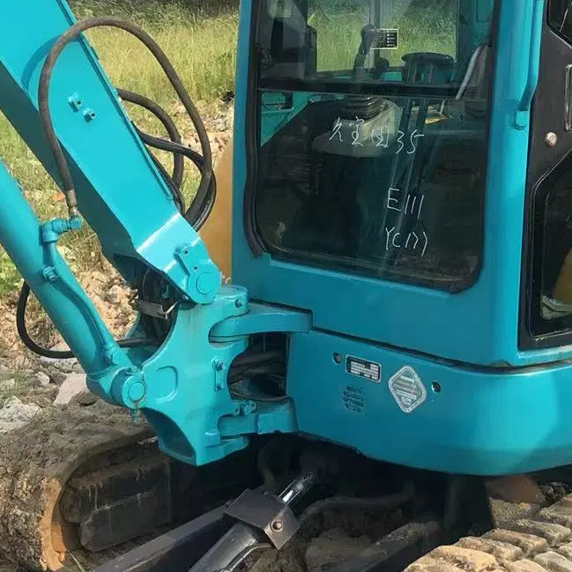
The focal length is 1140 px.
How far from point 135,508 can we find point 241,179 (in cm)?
105

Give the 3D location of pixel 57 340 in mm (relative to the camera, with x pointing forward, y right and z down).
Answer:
(5282, -1035, 245)

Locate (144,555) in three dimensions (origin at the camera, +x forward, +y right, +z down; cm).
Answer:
(310, -37, 71)

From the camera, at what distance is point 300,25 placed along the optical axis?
3.20 meters

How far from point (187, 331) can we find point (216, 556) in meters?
0.61

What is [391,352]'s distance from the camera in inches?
115

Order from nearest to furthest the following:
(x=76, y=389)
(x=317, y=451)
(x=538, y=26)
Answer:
1. (x=538, y=26)
2. (x=317, y=451)
3. (x=76, y=389)

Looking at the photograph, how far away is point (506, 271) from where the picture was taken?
107 inches

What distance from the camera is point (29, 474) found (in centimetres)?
336

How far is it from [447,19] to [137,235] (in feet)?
3.12

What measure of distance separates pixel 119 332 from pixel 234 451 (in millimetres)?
2256

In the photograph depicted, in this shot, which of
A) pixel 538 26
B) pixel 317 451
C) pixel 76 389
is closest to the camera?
pixel 538 26

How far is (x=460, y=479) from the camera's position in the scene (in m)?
3.18

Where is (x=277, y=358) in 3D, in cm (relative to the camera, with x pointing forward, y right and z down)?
(323, -2, 20)

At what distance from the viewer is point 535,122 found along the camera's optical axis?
2.67 metres

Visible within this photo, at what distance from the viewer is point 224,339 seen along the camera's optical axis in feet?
10.0

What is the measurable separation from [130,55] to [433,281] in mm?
10552

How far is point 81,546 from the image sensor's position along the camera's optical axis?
137 inches

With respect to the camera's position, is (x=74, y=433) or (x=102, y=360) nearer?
(x=102, y=360)

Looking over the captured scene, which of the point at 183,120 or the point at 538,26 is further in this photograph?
the point at 183,120

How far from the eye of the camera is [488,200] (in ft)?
8.91

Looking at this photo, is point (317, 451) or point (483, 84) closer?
point (483, 84)

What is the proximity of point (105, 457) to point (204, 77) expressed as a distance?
7.97m
